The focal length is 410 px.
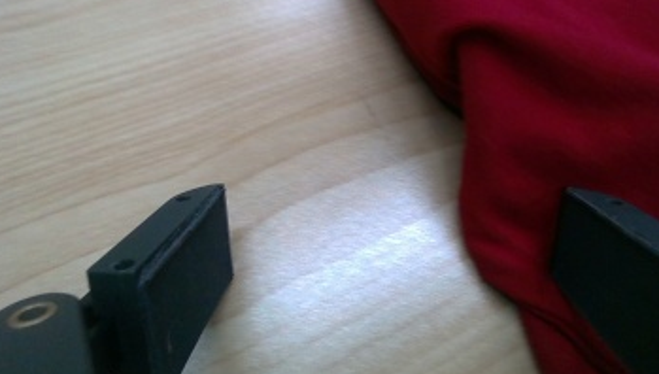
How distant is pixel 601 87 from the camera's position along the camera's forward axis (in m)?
0.088

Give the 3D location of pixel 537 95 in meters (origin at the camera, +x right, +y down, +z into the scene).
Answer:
(0.049, -0.022, 0.093)

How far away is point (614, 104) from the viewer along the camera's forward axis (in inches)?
3.45

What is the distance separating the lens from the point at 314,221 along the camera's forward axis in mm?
108

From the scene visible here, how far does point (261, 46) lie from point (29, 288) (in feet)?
0.308

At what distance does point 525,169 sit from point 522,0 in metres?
0.056

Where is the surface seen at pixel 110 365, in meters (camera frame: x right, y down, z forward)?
(-0.033, 0.027, 0.064)

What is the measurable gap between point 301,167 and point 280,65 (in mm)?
40

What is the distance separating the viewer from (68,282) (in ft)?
0.338

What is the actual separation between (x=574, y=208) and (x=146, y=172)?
0.107 m

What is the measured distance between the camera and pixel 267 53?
13.7cm

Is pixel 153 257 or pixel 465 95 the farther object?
pixel 465 95

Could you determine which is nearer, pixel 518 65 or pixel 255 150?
pixel 518 65

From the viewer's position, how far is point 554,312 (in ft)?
0.265

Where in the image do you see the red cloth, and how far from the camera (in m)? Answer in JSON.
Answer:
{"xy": [618, 99], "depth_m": 0.087}

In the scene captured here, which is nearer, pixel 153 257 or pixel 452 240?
pixel 153 257

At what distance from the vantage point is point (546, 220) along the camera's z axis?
0.289 feet

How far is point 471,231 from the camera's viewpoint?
9.4cm
